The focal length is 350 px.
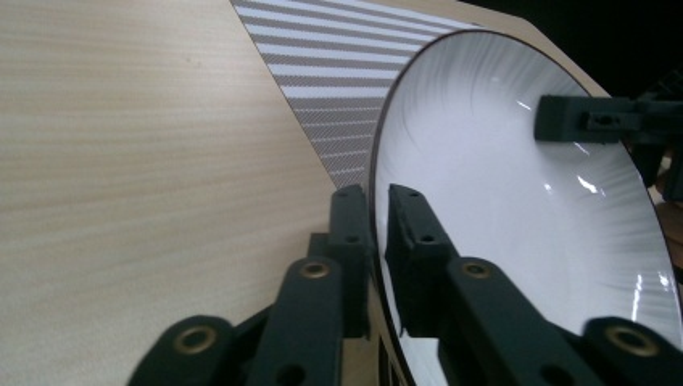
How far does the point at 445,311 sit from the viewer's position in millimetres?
73

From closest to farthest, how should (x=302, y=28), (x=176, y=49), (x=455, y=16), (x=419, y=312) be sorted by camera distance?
(x=419, y=312), (x=176, y=49), (x=302, y=28), (x=455, y=16)

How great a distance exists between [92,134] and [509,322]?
0.178 metres

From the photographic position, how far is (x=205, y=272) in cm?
14.2

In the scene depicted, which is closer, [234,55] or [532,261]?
[532,261]

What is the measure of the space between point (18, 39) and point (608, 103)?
290 millimetres

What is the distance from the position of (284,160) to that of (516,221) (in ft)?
0.416

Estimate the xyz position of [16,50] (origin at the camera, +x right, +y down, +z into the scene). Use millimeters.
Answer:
(-154, -67, 165)

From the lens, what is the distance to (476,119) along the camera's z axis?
174 mm

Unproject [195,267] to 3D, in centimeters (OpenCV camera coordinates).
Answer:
(-5.9, 3.0, 14.1)

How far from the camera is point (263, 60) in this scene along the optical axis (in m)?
0.241

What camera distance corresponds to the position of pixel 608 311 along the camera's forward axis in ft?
0.570

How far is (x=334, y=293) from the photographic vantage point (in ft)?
0.209

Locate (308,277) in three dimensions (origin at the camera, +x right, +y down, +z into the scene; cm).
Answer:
(-0.7, 1.7, 6.9)

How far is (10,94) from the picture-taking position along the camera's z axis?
15.1cm

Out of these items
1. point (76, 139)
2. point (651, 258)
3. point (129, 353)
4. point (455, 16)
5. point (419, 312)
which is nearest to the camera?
point (419, 312)

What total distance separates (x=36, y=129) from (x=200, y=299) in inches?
4.02

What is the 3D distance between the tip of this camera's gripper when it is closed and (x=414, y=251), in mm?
41

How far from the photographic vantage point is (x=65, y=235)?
12.8cm

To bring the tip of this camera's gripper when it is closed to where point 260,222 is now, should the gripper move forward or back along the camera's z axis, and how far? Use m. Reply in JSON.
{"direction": "forward", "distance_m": 0.053}

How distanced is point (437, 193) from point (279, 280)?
8.1 centimetres

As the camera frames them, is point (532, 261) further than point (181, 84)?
No

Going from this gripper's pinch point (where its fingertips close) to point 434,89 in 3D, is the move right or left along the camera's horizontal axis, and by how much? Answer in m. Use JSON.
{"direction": "right", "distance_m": 0.033}

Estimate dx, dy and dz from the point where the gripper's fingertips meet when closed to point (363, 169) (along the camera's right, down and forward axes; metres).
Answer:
(0.004, -0.022, 0.105)

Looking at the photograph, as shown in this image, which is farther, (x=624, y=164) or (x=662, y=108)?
(x=624, y=164)

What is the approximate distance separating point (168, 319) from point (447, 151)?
13.7 cm

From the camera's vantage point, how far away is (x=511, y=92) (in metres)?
0.179
